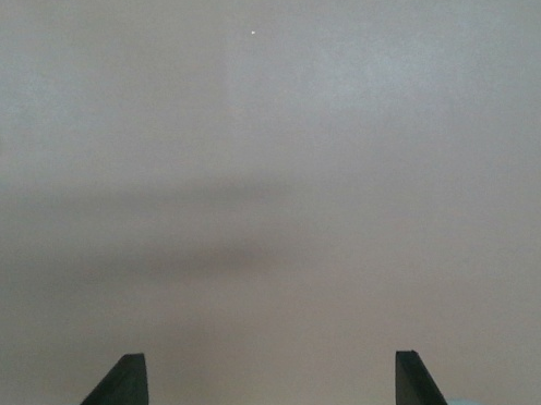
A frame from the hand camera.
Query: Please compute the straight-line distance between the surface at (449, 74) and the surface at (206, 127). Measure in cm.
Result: approx. 35cm
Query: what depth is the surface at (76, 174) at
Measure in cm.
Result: approx. 64cm
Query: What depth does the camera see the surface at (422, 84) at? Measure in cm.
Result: approx. 57cm
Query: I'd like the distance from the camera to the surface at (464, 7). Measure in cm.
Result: approx. 55cm
